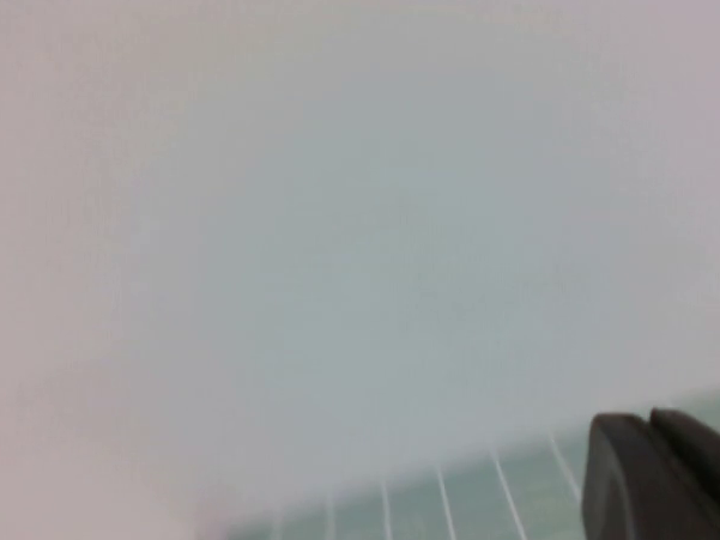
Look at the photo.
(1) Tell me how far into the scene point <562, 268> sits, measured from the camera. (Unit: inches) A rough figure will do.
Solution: 16 in
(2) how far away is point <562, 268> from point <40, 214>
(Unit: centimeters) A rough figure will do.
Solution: 28 cm
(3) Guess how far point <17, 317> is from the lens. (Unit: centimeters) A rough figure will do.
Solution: 41 cm
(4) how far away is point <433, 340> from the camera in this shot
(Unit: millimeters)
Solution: 429 mm
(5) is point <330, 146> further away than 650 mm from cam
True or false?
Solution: false
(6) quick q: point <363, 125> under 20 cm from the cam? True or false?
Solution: false
